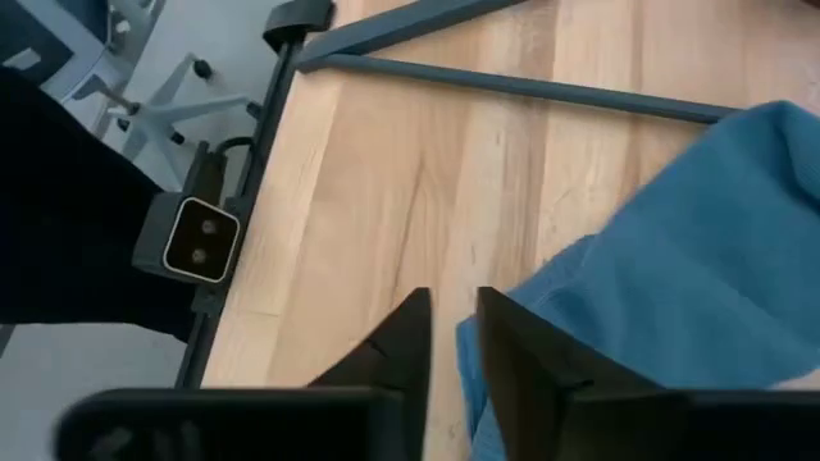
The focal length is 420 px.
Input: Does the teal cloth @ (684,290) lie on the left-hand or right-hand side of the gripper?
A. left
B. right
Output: B
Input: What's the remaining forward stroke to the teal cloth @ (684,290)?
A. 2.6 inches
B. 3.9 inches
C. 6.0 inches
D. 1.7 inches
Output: D
